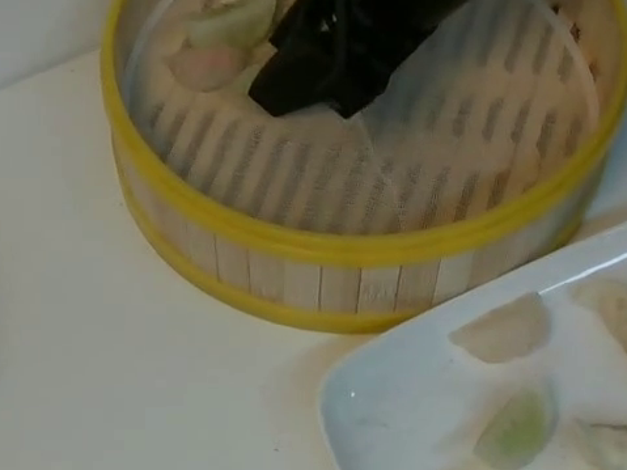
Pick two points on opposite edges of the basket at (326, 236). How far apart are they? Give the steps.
Real span ≈ 23.1 cm
Edge pixels: (110, 126), (614, 133)
Span in pixels = √((614 - 110)² + (133 - 126)²) = 504 px
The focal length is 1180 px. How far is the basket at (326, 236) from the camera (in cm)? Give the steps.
Distance = focal length · real span / span in pixels = 1180 · 23.1 / 504 = 54.1 cm
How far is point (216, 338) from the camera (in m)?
0.581
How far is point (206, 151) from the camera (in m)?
0.595
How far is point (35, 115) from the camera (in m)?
0.659
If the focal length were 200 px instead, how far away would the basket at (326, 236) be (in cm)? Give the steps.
Distance = focal length · real span / span in pixels = 200 · 23.1 / 504 = 9.2 cm
